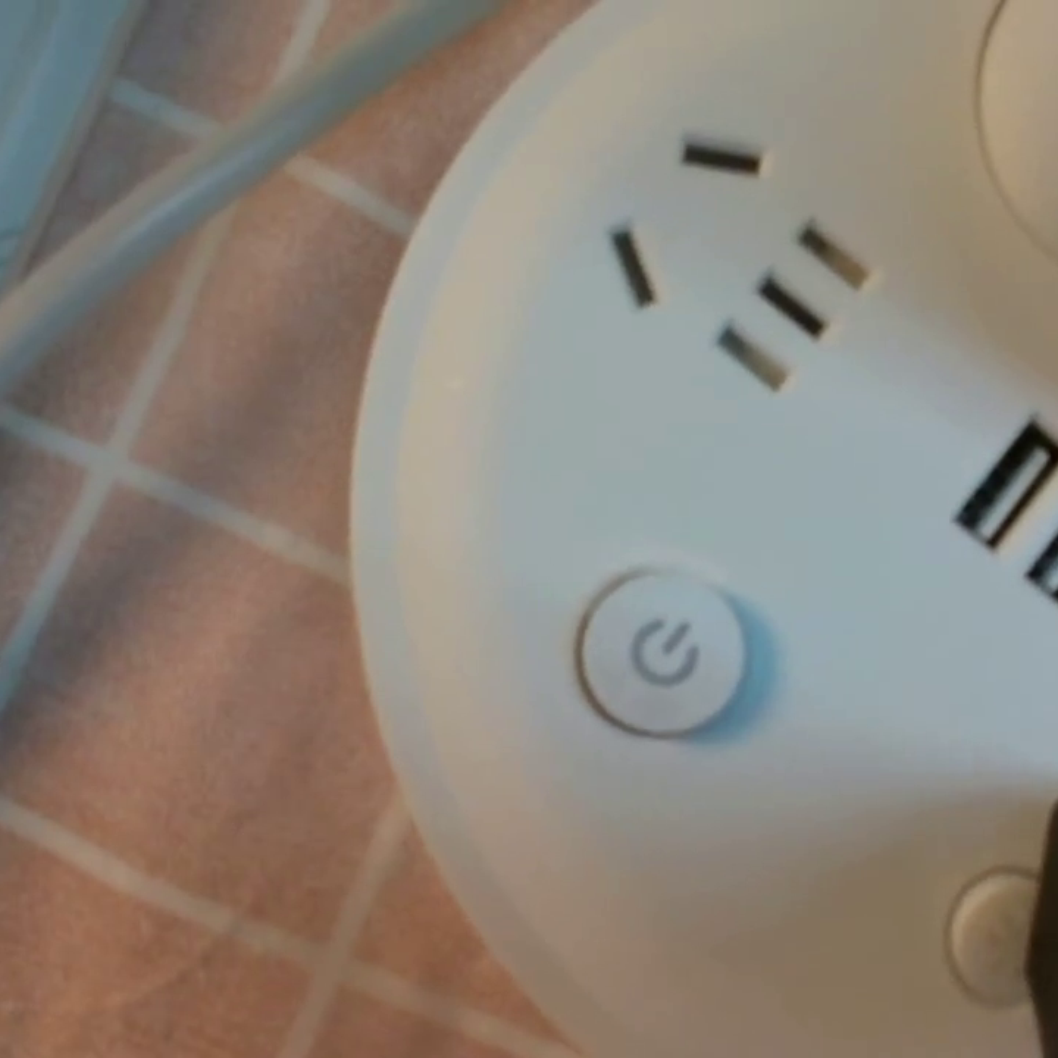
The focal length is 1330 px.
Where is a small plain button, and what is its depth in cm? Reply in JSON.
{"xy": [986, 923], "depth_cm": 12.1}
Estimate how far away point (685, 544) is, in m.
0.12
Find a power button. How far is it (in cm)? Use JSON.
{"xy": [661, 656], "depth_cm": 12.0}
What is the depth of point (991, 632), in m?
0.12
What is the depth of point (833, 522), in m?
0.12
